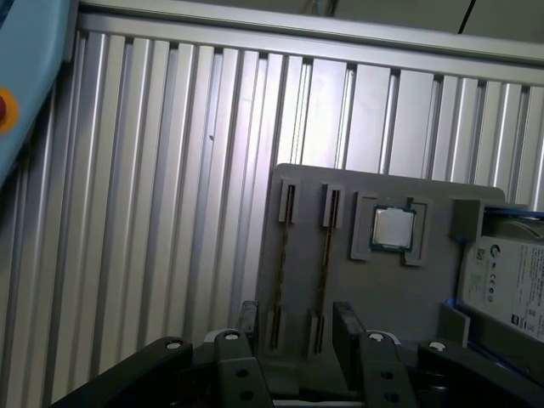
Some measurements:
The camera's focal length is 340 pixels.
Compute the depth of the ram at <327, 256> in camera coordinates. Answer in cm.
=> It's about 28.7 cm away.
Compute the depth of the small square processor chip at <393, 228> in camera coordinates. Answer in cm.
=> It's about 28.0 cm away.
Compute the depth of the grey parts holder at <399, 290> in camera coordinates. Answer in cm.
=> It's about 29.4 cm away.
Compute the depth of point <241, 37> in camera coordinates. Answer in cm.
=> It's about 29.4 cm away.
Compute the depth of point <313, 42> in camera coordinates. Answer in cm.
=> It's about 29.5 cm away.
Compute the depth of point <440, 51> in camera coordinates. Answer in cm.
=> It's about 29.8 cm away.
